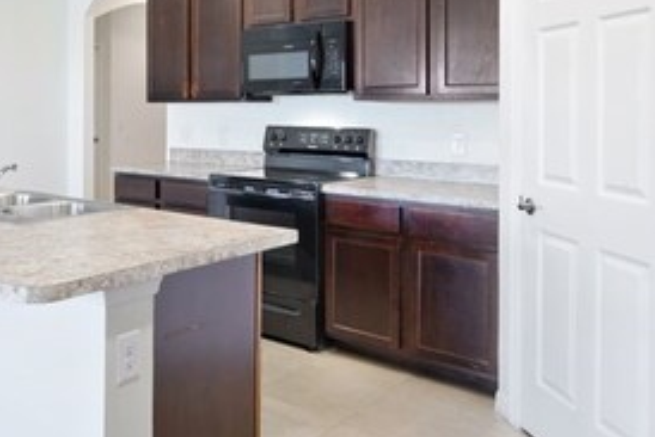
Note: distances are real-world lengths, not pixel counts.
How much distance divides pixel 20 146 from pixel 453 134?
331 centimetres

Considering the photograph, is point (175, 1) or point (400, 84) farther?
point (175, 1)

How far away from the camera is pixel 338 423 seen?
9.97ft

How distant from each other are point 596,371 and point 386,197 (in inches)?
46.6

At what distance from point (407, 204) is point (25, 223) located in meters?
1.86

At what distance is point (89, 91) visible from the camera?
18.2ft

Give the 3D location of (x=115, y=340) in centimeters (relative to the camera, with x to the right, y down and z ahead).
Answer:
(-53, 30, 170)

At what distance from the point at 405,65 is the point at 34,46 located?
3.18 meters

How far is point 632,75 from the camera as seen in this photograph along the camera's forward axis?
235 centimetres

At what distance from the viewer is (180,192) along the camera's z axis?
170 inches

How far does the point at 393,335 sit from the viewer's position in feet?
11.8

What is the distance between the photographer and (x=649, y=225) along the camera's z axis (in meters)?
2.35

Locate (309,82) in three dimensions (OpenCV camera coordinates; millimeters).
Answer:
(-115, -781, 3948)

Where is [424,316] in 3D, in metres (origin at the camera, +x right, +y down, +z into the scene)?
(0.41, 0.43, 3.50)

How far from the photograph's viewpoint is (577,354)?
2.73 meters

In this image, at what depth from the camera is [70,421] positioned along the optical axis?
175 centimetres

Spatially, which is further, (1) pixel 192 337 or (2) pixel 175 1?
(2) pixel 175 1

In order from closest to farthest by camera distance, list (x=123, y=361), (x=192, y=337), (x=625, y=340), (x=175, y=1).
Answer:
(x=123, y=361), (x=192, y=337), (x=625, y=340), (x=175, y=1)

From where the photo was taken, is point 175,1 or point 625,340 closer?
point 625,340

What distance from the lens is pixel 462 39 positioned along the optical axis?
11.5 ft

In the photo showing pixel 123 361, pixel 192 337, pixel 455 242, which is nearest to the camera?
pixel 123 361

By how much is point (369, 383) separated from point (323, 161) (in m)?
1.41

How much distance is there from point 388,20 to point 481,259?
4.31 ft
